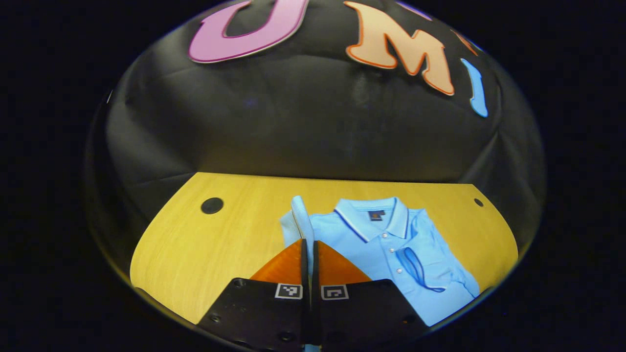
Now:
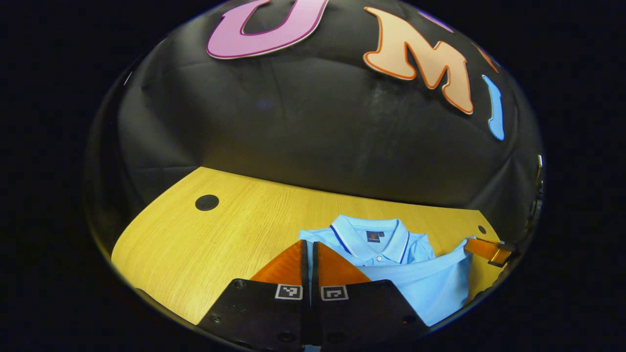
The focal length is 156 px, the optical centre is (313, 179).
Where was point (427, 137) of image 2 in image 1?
[413, 120]
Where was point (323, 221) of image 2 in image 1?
[326, 206]
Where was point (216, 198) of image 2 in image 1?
[220, 200]
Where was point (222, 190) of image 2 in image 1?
[224, 191]
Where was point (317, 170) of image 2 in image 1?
[313, 161]
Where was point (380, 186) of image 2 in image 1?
[374, 169]
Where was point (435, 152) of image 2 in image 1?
[422, 133]
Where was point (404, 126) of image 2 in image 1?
[390, 111]
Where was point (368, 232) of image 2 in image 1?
[370, 212]
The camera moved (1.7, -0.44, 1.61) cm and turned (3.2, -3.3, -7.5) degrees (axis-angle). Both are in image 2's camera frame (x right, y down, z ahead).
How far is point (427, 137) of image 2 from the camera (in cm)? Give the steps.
Match in image 1: (413, 120)
Lens distortion: too large to triangulate
Estimated depth ≈ 25.7 cm
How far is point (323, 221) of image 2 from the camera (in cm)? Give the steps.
Match in image 1: (326, 206)
Lens distortion: too large to triangulate
Estimated depth ≈ 27.5 cm
